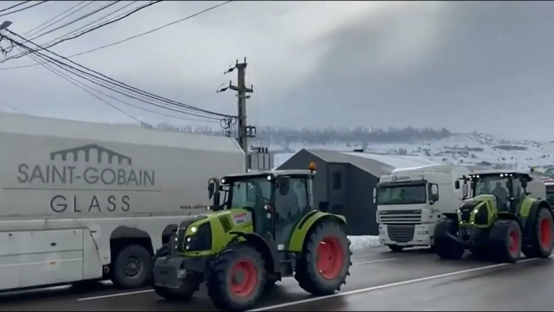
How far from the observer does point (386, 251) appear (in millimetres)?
21906

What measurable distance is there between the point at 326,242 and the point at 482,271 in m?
4.84

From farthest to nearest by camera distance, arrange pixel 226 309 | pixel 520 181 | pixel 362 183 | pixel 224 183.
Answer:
pixel 362 183
pixel 520 181
pixel 224 183
pixel 226 309

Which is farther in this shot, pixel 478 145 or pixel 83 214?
pixel 478 145

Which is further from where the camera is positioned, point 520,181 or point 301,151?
point 301,151

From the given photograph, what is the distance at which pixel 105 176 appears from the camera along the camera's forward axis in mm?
13578

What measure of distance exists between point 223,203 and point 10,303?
4.22 metres

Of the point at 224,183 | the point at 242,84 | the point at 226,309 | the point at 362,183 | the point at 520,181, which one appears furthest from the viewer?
the point at 362,183

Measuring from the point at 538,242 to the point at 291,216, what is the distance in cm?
932

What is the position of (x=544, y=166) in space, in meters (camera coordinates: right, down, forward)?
(7.38, 0.29, 17.95)

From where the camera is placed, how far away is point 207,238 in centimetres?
1050

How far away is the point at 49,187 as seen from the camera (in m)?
12.6

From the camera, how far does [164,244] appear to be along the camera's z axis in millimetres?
13594

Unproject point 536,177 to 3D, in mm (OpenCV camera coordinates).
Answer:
(8819, 744, 22156)

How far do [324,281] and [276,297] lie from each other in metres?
0.89

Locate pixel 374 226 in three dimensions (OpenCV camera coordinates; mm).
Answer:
(5174, 3728, 34500)

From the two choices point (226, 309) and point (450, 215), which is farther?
point (450, 215)

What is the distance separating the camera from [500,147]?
1783 centimetres

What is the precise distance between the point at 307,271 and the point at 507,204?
8.92m

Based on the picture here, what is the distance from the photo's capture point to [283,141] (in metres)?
31.7

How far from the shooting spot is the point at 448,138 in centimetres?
2338

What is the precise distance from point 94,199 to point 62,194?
2.37 ft

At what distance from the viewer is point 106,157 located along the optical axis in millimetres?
13648
